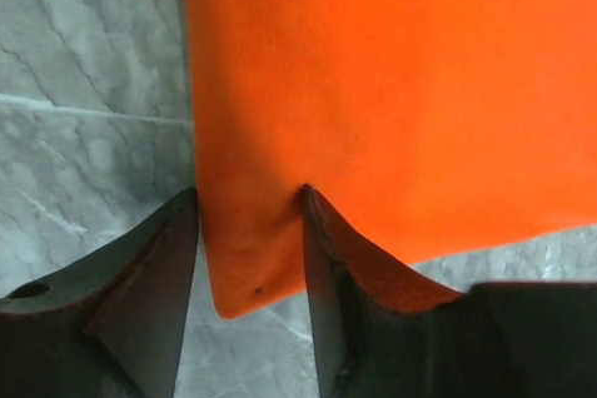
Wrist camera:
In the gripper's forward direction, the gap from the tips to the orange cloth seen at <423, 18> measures 1.1 inches.
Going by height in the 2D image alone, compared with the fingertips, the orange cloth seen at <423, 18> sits higher.
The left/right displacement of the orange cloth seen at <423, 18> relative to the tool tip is 1.9 inches right.
